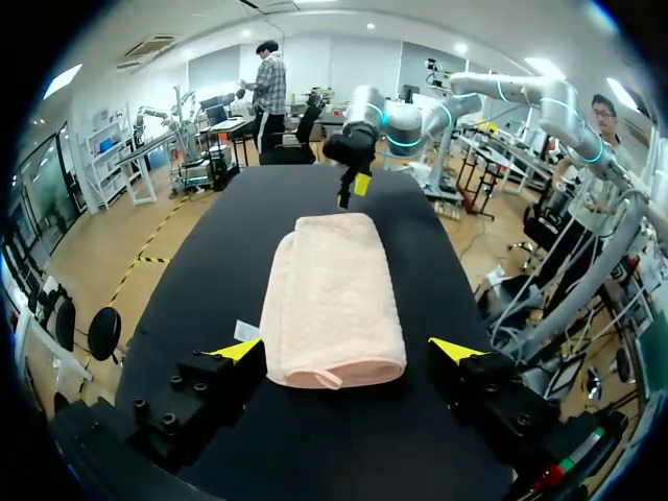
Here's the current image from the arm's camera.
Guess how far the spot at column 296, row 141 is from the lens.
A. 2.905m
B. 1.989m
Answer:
B.
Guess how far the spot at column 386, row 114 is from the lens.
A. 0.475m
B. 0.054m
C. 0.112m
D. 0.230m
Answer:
A.
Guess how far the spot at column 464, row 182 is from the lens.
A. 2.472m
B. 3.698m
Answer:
A.
